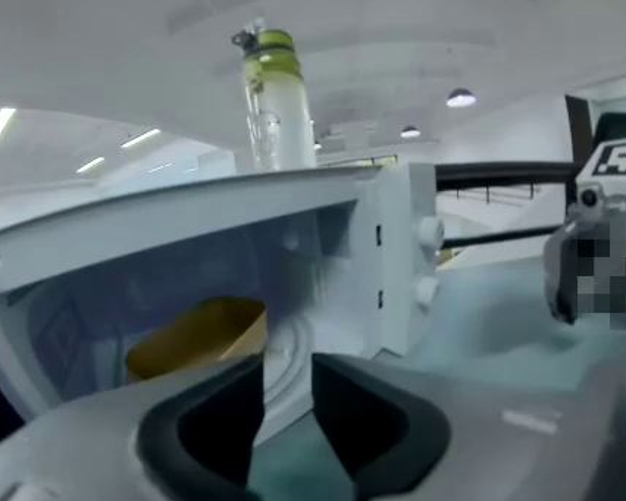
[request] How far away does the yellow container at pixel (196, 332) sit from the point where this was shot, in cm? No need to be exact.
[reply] about 27 centimetres
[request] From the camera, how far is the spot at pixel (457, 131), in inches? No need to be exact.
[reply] about 209 inches
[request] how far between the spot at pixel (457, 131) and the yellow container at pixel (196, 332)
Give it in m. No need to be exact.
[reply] about 7.42 metres
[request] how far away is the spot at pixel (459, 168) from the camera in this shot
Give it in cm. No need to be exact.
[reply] about 56 centimetres
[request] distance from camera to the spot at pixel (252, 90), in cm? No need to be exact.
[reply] about 19 centimetres
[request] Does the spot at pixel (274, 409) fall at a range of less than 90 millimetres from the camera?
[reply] no
